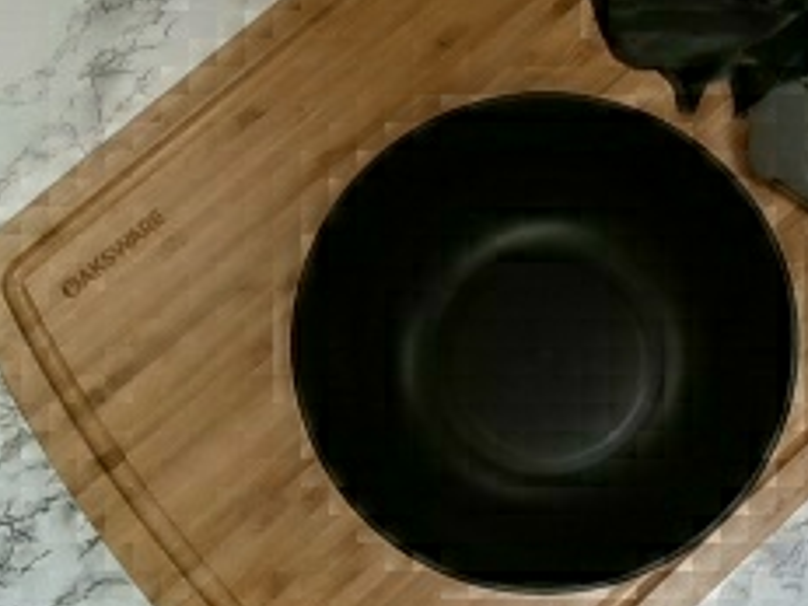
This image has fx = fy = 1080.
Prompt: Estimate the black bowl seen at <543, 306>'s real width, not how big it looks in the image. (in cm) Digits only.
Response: 16.6

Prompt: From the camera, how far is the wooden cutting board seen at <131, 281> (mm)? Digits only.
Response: 435

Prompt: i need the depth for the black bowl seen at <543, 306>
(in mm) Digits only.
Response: 422

